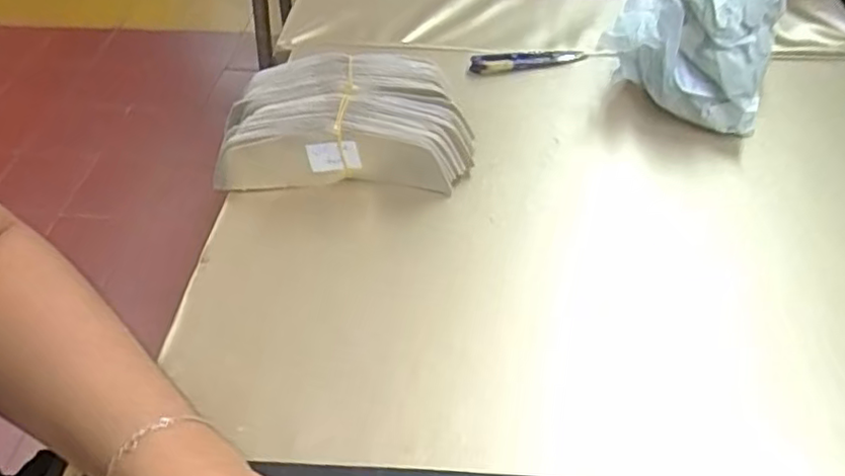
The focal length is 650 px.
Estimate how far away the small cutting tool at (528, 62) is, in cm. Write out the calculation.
Edge pixels: (469, 64), (588, 56)
True span parallel to the image plane ≈ 10.3 cm
Span in pixels = √((588 − 469)² + (64 − 56)²) = 119 px
Depth = focal length × true span ÷ span in pixels = 650 × 10.3 ÷ 119 = 56.3 cm
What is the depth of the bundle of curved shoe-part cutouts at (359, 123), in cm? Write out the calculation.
Edge pixels: (225, 128), (473, 133)
True span parallel to the image plane ≈ 18.3 cm
Span in pixels = √((473 − 225)² + (133 − 128)²) = 248 px
Depth = focal length × true span ÷ span in pixels = 650 × 18.3 ÷ 248 = 48.0 cm
